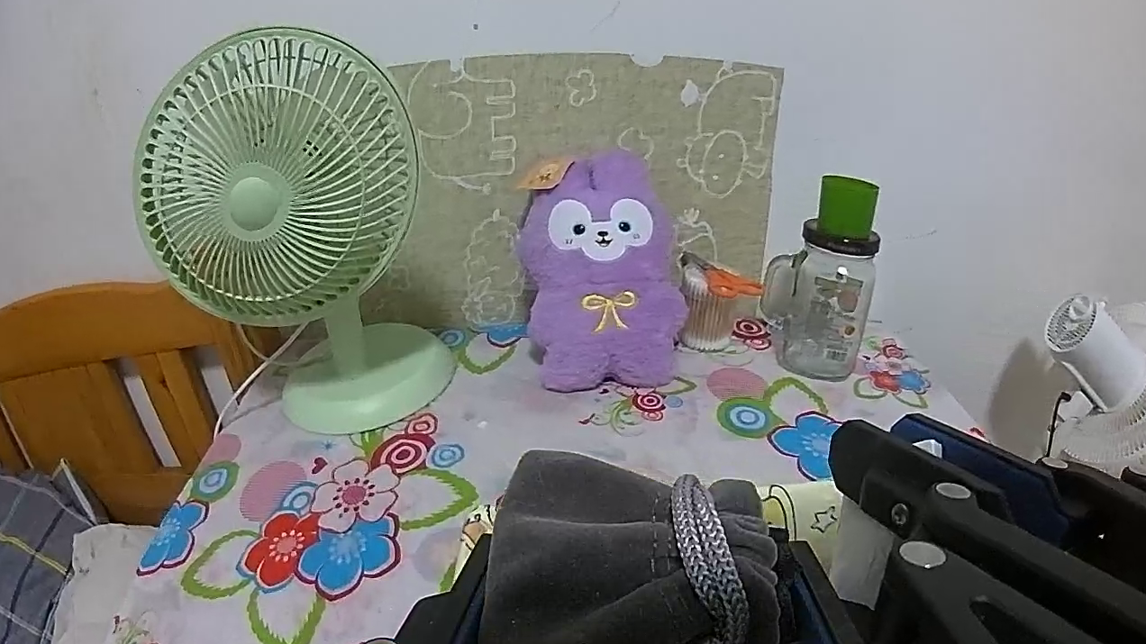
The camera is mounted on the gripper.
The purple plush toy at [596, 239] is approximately 11.8 centimetres in width.
